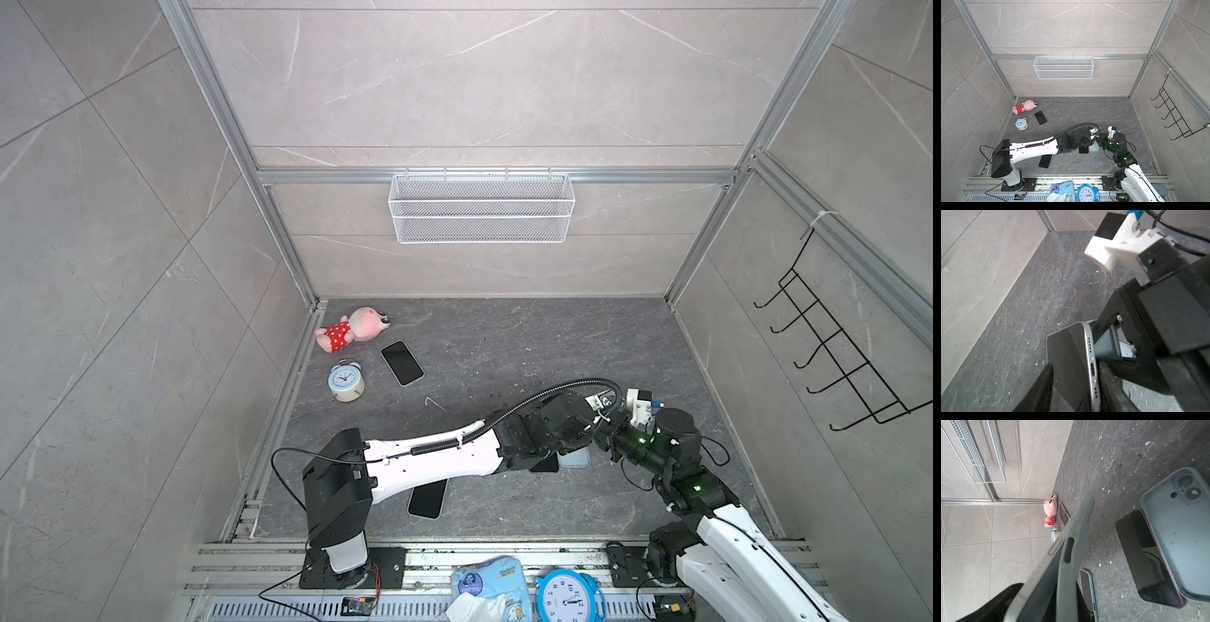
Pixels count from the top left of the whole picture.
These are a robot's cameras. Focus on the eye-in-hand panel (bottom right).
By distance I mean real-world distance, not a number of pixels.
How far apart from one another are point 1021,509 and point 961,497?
38.8 centimetres

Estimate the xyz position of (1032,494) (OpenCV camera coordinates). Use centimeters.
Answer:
(-34.4, -19.2, 86.6)

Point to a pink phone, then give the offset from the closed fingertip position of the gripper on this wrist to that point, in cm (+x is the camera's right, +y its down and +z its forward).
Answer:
(1143, 553), offset (12.9, 0.4, 11.9)

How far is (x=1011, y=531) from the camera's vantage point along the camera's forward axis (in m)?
0.798

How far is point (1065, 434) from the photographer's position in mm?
518

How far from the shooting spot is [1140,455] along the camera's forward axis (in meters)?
0.214

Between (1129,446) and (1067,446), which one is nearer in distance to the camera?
(1129,446)

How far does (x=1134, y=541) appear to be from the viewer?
22.6 centimetres

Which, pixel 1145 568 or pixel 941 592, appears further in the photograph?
pixel 941 592

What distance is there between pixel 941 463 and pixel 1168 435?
84.7 centimetres

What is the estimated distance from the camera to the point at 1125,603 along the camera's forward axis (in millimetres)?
261

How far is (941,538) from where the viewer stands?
2.071 feet

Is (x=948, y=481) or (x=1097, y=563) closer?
(x=1097, y=563)

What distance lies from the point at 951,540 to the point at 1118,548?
957 millimetres

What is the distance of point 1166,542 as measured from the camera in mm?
184

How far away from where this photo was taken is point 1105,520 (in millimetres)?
311

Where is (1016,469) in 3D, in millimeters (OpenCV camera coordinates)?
(-346, -275, 626)

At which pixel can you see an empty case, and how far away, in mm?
[1192,533], 157 mm

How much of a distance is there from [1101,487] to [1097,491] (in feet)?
0.062
